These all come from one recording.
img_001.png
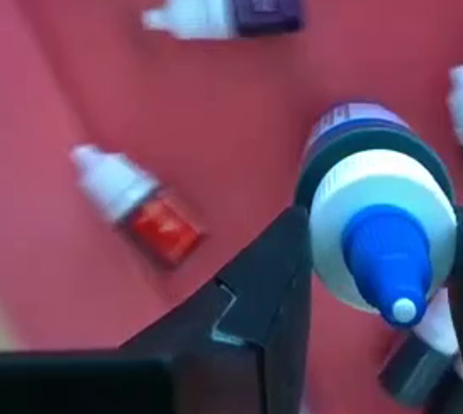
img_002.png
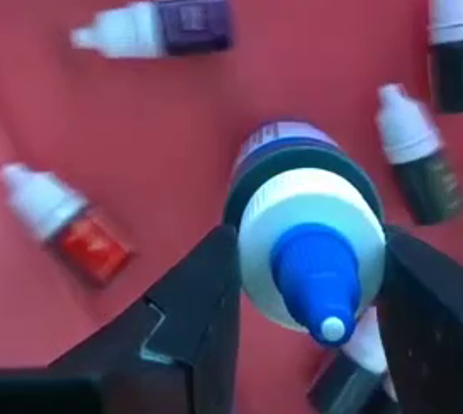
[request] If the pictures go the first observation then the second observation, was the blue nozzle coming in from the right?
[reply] yes
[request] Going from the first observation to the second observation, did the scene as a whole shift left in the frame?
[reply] yes
